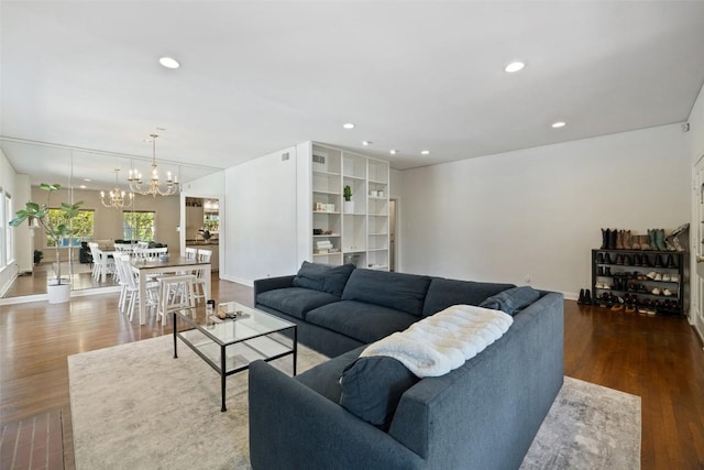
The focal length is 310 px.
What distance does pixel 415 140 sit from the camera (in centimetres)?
532

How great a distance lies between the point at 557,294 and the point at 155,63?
3.87 metres

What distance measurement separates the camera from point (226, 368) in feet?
7.27

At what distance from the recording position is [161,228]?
7.12m

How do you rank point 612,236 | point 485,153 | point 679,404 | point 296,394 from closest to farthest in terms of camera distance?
point 296,394
point 679,404
point 612,236
point 485,153

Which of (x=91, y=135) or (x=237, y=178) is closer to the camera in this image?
(x=91, y=135)

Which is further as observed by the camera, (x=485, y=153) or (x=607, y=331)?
(x=485, y=153)

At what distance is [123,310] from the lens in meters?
4.56

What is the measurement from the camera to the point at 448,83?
3199mm

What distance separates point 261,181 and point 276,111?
9.10ft

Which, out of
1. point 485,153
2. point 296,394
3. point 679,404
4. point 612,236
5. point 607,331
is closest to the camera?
point 296,394

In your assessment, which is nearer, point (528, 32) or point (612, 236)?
point (528, 32)

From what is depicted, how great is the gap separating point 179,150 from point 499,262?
6688mm

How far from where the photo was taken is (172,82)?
10.3 ft

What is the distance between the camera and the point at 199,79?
3.10 meters

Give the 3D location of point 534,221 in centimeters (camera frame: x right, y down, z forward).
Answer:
(345, -25, 585)

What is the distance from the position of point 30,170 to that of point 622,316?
1086 cm

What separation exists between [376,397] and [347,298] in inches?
91.3

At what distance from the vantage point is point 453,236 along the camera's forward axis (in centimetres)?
704

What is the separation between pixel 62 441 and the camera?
73.2 inches

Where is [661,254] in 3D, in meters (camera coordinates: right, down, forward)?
(4.46, 0.29, 4.45)

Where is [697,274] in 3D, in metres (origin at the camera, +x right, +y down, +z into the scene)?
(4.17, 0.48, 3.72)

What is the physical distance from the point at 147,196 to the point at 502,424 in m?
7.99
